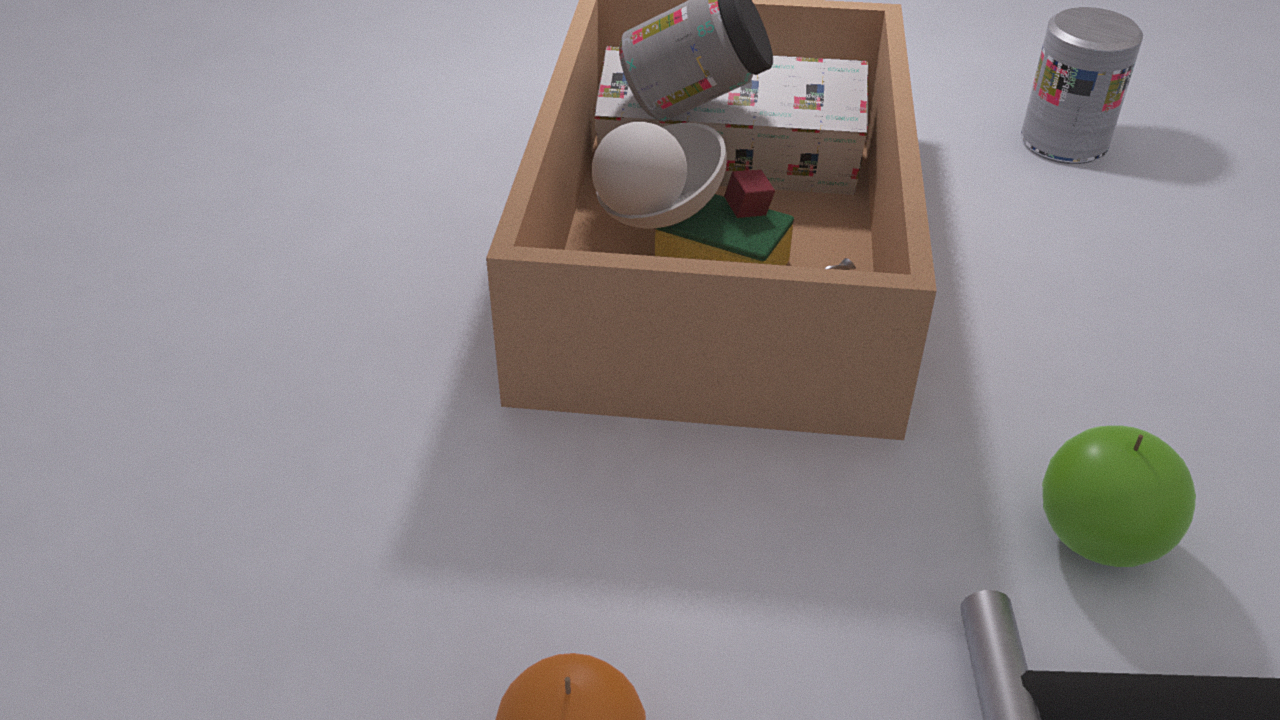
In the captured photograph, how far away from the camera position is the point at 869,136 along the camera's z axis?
982mm

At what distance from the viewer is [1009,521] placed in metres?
0.692

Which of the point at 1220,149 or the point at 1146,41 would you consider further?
the point at 1146,41

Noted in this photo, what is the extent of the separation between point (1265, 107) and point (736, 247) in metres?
0.577

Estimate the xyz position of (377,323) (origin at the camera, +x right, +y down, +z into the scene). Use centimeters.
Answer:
(-18.6, -2.6, 82.7)

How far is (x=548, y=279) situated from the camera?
0.689 metres

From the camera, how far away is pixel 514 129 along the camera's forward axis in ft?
3.377

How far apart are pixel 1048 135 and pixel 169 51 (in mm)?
823

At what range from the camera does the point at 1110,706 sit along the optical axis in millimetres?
575

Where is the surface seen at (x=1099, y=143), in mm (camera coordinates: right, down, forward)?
(384, -181, 977)

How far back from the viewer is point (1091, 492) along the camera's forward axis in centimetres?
62.8

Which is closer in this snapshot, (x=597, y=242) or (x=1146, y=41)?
(x=597, y=242)

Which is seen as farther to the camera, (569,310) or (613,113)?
(613,113)

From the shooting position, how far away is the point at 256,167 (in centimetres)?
98.1

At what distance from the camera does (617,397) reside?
74.6 cm

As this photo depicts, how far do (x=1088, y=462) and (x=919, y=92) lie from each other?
1.775ft

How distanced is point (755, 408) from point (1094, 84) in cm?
43.3
